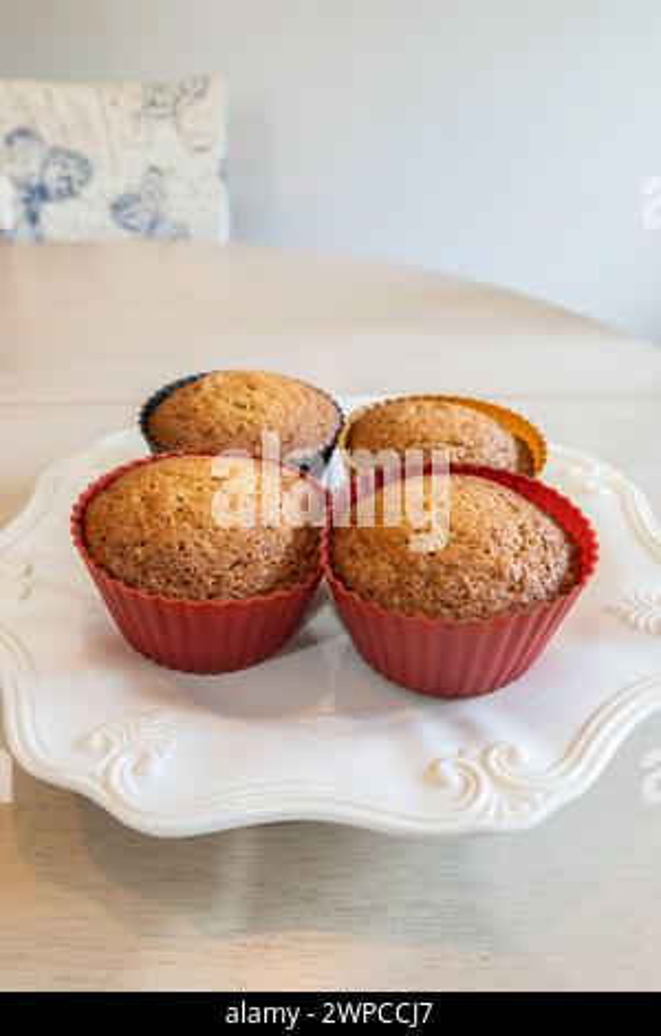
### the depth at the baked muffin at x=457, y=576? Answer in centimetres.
Somewhere near 34.8 cm.

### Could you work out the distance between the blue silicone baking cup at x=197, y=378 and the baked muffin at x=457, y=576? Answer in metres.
That's roughly 0.158 m.

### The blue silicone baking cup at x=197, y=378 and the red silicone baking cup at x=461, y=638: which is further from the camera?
The blue silicone baking cup is farther.

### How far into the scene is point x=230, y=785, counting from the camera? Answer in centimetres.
About 31.2 cm from the camera.

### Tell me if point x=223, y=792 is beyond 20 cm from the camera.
yes

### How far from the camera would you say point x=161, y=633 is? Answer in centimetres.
Point x=161, y=633 sits about 35.1 cm away.

